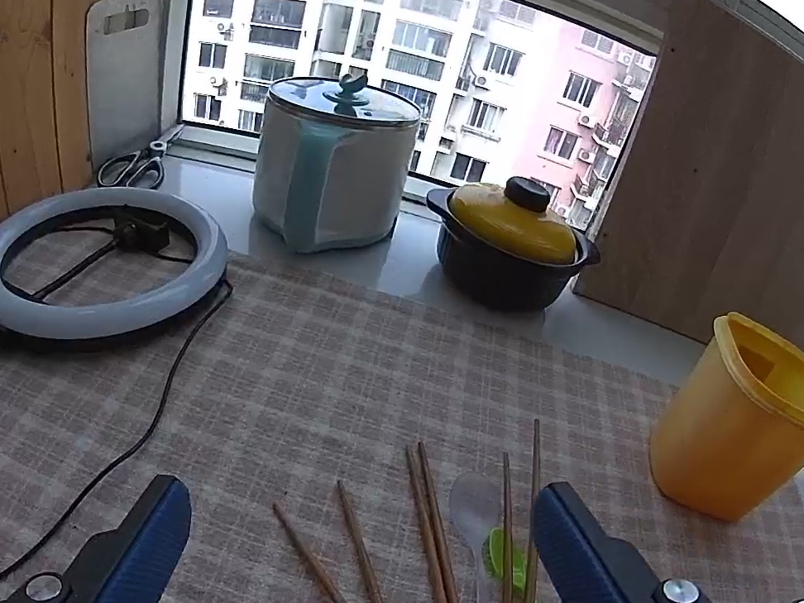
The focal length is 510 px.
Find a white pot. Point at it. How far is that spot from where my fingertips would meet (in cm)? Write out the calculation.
Where the fingertips would meet: at (354, 482), depth ~ 13.1 cm
White pot: at (334, 167), depth ~ 45.6 cm
Ahead = object depth - fingertip depth = 45.6 - 13.1 = 32.5 cm
Right of the fingertips ~ -2.0 cm
Down from the fingertips ~ -20.5 cm
Distance = sqrt(ahead**2 + right**2 + down**2) = sqrt(32.5**2 + (-2.0)**2 + (-20.5)**2) = 38.5 cm
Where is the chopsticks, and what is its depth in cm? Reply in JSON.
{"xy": [437, 576], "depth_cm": 28.7}
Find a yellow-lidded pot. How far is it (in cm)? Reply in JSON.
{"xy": [512, 243], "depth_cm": 47.3}
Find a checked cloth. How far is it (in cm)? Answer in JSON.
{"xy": [272, 407], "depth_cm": 36.8}
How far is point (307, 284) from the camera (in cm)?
48.5
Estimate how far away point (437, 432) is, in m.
0.38
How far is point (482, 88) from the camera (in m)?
0.60
